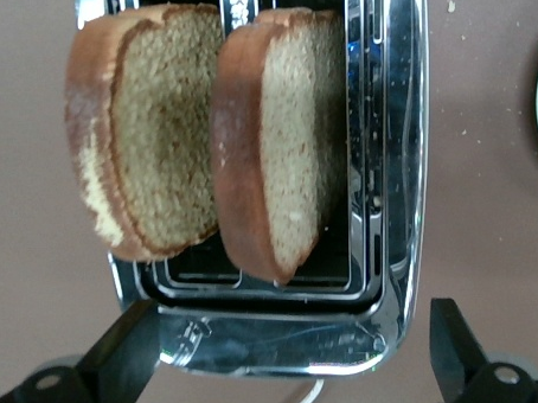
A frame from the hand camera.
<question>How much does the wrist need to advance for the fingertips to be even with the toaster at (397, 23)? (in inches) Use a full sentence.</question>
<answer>In the pointing direction, the distance still to close between the jaws and the toaster at (397, 23) is 1.3in.</answer>
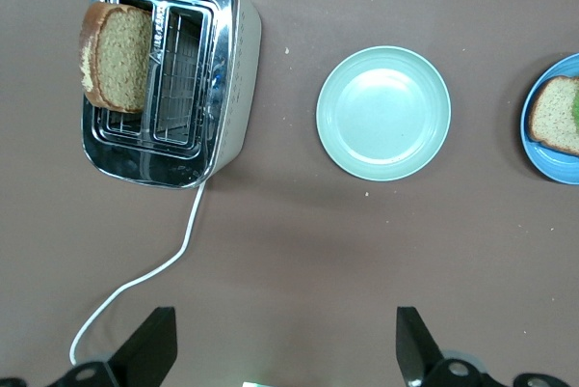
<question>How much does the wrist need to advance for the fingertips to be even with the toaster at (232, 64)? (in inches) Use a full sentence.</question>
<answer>In the pointing direction, the distance still to close between the jaws and the toaster at (232, 64) is 9.7in.</answer>
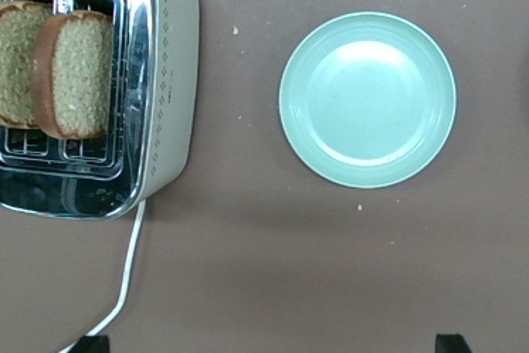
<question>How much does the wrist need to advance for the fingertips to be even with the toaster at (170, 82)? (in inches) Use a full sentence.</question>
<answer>In the pointing direction, the distance still to close between the jaws and the toaster at (170, 82) is 14.7in.</answer>
